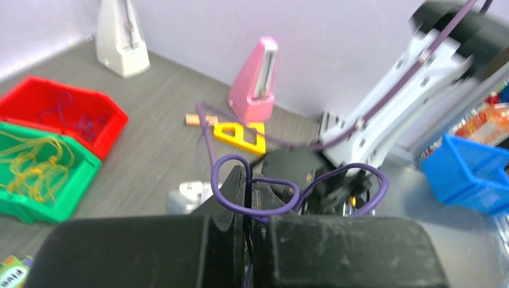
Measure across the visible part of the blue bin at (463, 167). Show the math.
Real size ≈ 17.7 cm
Edge pixels: (461, 205), (475, 142)
Apparent size = √((475 − 461)² + (205 − 142)²) = 65 px
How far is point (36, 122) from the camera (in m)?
0.501
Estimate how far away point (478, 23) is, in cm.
26.7
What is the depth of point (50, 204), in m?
0.404
